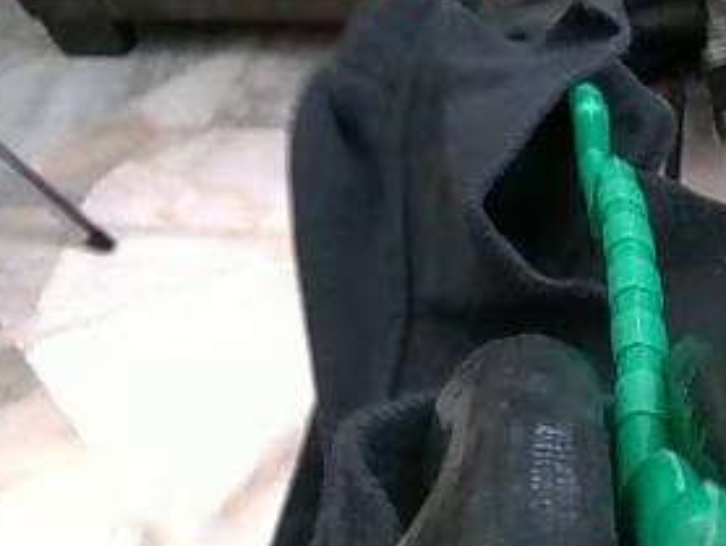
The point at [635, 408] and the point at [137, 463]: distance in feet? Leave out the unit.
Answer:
3.9
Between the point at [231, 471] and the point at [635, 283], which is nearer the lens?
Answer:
point at [635, 283]
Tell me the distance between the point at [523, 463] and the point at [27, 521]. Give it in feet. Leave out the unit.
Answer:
4.0
